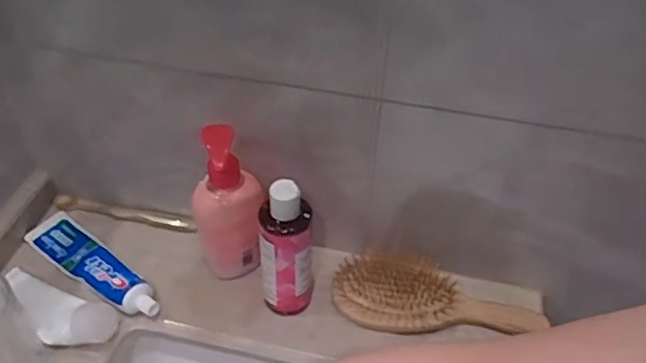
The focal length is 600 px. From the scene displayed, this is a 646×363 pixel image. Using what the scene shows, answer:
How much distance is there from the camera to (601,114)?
47.8 cm

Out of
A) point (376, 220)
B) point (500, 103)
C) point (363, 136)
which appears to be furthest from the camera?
point (376, 220)

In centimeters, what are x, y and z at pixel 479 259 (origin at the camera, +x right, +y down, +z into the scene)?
(16.7, 8.3, 63.5)

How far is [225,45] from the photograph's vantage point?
543 millimetres

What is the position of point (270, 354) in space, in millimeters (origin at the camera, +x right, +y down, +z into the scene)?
(-52, 172, 594)

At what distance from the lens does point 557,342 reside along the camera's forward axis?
29.9 centimetres

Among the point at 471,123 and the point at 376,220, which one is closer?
the point at 471,123

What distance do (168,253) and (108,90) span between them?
19.3 centimetres

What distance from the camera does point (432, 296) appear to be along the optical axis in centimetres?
61.0

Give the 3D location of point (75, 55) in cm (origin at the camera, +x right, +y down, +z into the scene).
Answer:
(-24.2, -12.4, 58.6)

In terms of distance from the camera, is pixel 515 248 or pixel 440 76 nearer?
pixel 440 76

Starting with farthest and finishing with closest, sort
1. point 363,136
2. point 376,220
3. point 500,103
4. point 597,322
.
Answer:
1. point 376,220
2. point 363,136
3. point 500,103
4. point 597,322

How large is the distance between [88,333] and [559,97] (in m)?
0.482

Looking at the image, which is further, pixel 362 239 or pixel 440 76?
pixel 362 239

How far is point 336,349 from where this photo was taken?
23.64 inches

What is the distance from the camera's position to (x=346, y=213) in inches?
24.90

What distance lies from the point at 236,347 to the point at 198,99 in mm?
250

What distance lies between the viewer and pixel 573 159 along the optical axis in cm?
52.2

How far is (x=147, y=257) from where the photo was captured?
2.202ft

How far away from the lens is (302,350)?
1.960 feet

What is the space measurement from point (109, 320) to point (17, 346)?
91mm

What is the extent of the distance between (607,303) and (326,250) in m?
0.301

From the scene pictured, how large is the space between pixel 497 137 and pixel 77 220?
493mm
